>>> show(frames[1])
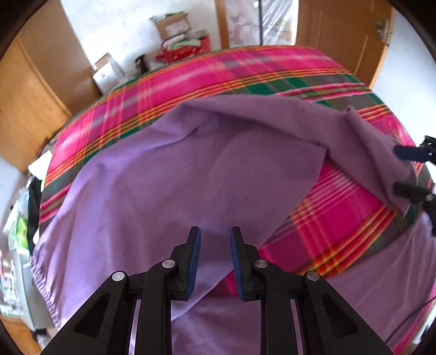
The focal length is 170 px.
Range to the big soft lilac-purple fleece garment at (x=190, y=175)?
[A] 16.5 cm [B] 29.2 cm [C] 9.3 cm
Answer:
[A]
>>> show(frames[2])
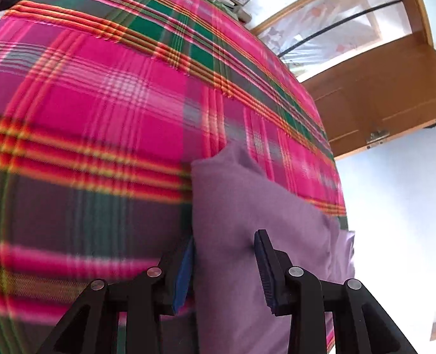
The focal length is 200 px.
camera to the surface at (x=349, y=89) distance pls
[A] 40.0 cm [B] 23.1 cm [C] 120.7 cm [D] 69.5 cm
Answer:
[C]
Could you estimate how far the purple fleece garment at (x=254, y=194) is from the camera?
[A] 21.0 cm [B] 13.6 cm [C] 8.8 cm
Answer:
[B]
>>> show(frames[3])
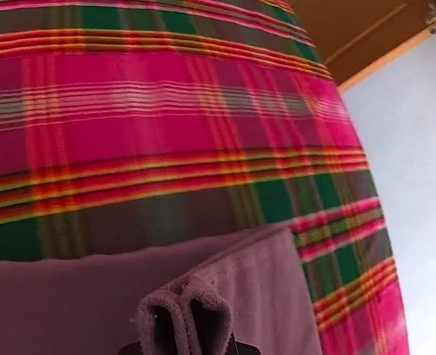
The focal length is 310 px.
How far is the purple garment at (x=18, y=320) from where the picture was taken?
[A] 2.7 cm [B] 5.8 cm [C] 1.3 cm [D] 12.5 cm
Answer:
[D]
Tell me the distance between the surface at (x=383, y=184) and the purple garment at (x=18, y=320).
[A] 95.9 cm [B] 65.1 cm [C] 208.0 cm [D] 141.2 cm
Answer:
[D]
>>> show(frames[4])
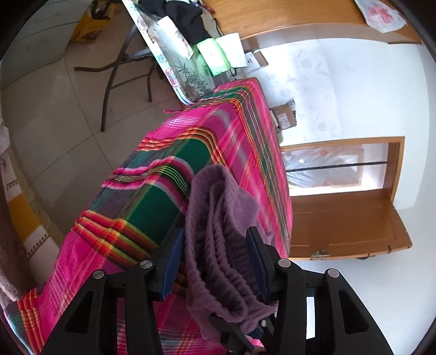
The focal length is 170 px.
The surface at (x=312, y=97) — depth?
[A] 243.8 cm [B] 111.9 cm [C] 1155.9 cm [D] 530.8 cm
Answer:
[B]
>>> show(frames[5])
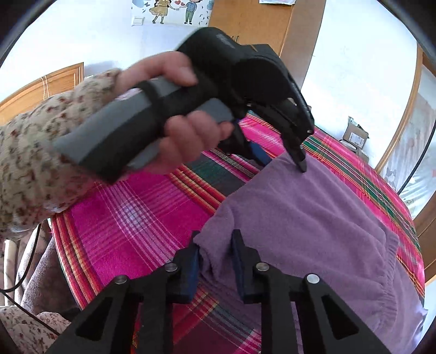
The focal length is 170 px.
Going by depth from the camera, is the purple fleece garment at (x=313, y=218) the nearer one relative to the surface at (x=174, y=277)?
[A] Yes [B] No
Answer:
[B]
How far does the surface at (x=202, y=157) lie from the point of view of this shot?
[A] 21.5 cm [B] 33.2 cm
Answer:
[A]
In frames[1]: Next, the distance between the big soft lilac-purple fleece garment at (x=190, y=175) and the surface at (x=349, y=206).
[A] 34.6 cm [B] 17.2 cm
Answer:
[B]
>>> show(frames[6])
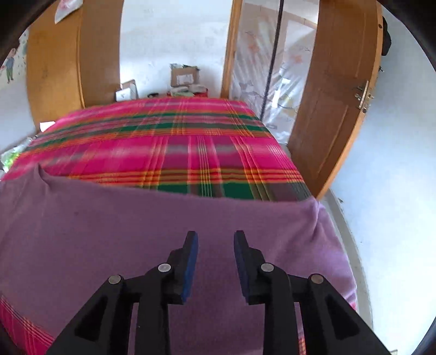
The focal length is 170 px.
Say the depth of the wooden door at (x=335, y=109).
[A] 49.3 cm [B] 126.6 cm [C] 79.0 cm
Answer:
[C]
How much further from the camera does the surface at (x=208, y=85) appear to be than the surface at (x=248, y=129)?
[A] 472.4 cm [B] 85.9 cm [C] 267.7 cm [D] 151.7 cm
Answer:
[B]
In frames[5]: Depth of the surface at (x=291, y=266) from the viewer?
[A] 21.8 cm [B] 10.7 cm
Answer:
[B]
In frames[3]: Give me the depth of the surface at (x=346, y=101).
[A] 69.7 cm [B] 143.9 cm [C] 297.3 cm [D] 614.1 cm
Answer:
[B]
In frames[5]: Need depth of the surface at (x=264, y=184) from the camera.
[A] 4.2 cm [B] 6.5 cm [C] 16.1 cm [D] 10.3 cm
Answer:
[C]
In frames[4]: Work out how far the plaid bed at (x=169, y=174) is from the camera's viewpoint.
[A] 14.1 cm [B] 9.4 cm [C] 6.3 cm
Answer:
[A]
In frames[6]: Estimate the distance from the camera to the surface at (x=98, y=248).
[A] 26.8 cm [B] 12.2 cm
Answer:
[B]
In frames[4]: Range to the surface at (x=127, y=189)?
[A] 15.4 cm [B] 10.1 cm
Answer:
[A]
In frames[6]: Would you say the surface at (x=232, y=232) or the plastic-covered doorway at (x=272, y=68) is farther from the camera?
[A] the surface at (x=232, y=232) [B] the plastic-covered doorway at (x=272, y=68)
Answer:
[B]
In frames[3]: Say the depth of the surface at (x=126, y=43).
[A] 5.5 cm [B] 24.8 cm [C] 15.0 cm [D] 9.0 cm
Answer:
[B]
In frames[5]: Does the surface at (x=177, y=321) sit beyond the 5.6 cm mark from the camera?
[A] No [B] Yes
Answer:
[B]
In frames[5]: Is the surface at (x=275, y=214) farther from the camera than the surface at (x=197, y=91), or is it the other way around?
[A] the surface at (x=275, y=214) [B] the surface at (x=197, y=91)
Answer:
[A]
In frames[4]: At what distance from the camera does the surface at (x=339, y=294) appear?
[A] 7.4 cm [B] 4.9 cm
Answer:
[B]
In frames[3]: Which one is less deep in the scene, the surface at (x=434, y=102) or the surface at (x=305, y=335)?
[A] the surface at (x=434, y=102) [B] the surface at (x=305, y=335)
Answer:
[B]
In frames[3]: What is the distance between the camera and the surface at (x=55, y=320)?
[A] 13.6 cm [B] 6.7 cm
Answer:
[A]
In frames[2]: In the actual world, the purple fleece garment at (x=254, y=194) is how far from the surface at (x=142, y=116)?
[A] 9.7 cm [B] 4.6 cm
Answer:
[A]
